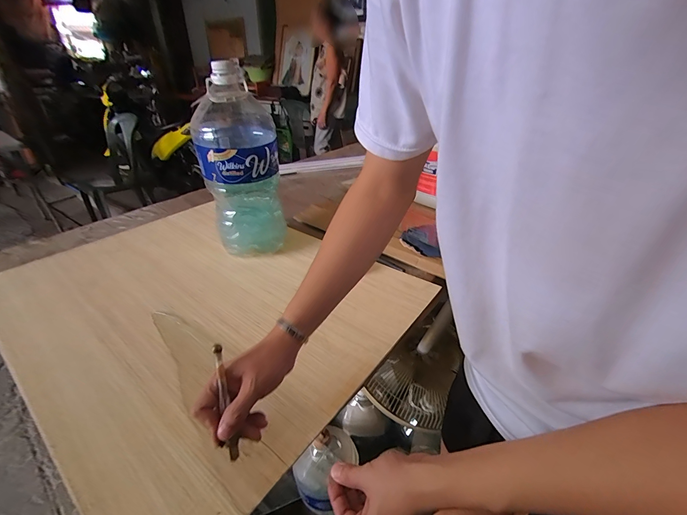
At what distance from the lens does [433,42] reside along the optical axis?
0.769 ft

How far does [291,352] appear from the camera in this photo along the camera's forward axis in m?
0.41

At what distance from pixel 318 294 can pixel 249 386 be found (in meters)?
0.13

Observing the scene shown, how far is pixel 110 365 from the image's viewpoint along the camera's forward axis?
52.8 centimetres

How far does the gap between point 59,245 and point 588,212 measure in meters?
1.15

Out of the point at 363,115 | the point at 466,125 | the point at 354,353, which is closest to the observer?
the point at 466,125

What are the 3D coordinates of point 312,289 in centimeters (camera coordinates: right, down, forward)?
(-4.0, 4.0, 41.6)

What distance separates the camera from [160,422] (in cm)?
44.8

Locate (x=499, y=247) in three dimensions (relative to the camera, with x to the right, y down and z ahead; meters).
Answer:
(0.131, -0.009, 0.274)

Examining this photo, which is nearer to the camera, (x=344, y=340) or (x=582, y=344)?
(x=582, y=344)

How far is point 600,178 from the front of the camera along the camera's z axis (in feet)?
0.54

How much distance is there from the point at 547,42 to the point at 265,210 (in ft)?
2.09

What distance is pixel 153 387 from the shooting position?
49.1 cm

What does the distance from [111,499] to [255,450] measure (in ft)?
0.51

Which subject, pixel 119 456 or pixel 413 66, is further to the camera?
pixel 119 456

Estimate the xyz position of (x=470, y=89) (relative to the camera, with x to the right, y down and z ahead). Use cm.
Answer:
(8.6, -11.5, 22.1)

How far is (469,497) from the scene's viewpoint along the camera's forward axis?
0.27 meters

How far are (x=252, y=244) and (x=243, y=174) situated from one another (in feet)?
0.59

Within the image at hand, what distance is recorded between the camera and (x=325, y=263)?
424 mm

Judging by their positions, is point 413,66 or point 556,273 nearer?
point 556,273

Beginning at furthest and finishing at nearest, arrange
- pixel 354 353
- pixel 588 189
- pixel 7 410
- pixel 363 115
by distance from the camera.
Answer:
1. pixel 7 410
2. pixel 354 353
3. pixel 363 115
4. pixel 588 189

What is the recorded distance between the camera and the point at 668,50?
12.7cm

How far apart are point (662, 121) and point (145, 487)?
539 millimetres
